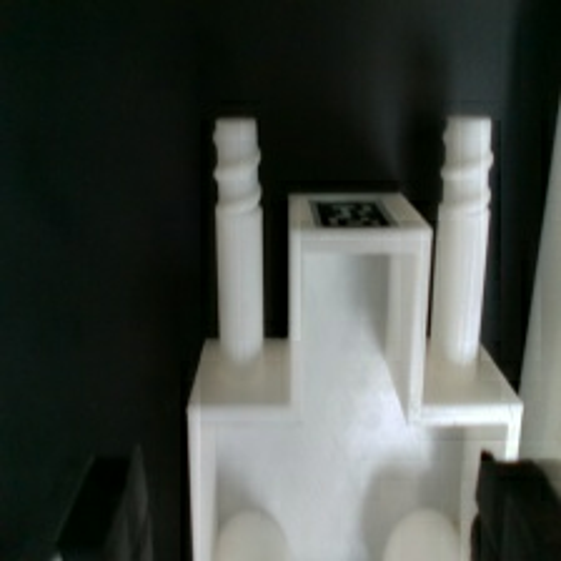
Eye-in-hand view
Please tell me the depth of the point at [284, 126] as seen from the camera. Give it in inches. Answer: ~5.3 in
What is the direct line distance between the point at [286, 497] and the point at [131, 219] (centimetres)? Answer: ~8.2 cm
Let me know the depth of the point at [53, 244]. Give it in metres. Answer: ~0.138 m
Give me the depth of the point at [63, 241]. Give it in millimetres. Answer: ~138 mm
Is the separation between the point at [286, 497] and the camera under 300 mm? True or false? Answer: true
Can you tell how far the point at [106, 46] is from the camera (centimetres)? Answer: ~12.8 cm
